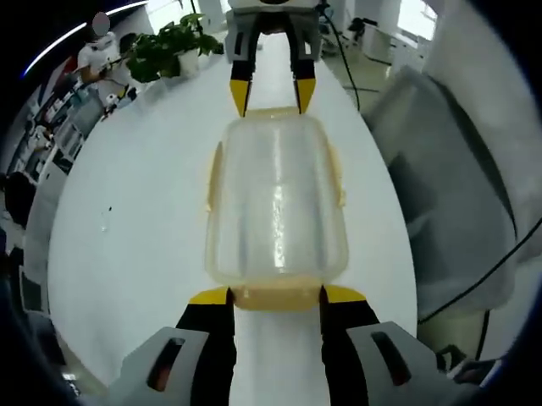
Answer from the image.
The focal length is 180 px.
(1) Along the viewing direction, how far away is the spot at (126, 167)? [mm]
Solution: 332 mm
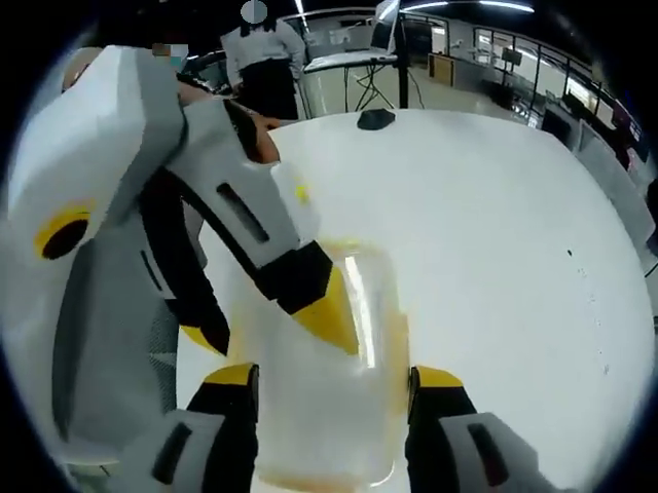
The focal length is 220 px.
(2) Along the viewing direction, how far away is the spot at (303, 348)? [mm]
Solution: 197 mm
